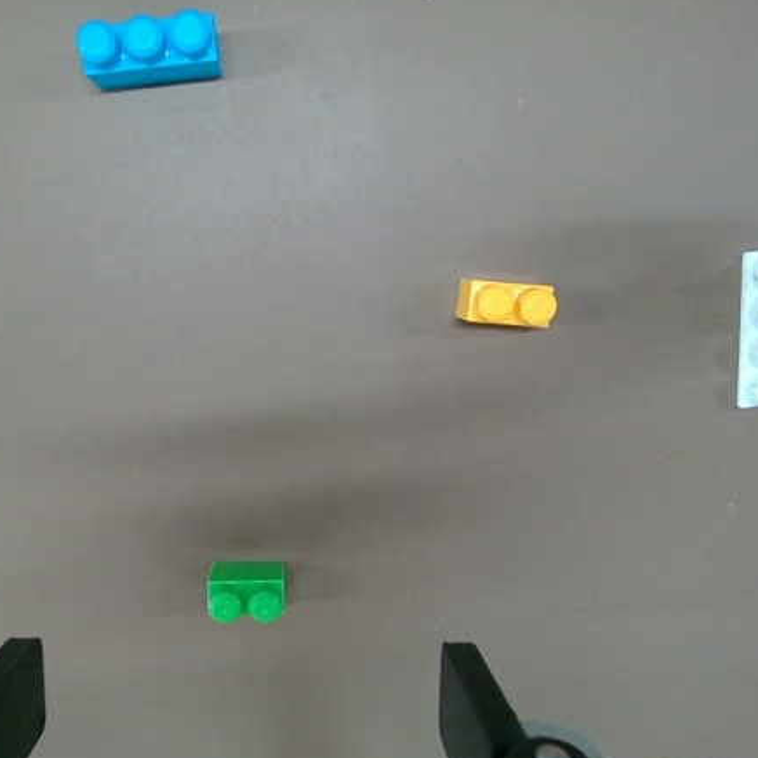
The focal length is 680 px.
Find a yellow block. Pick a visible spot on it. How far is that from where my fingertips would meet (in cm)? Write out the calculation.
Where the fingertips would meet: pixel (244, 656), depth: about 16.4 cm
Yellow block: pixel (487, 303), depth: about 49.0 cm
Ahead = object depth - fingertip depth = 49.0 - 16.4 = 32.6 cm
Right of the fingertips: about 15.6 cm
Down from the fingertips: about -13.4 cm
Total distance = sqrt(ahead^2 + right^2 + down^2) = sqrt(32.6^2 + 15.6^2 + (-13.4)^2) = 38.5 cm
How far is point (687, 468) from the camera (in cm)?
57.2
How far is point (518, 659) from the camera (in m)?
0.61
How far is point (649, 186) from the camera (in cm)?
52.3
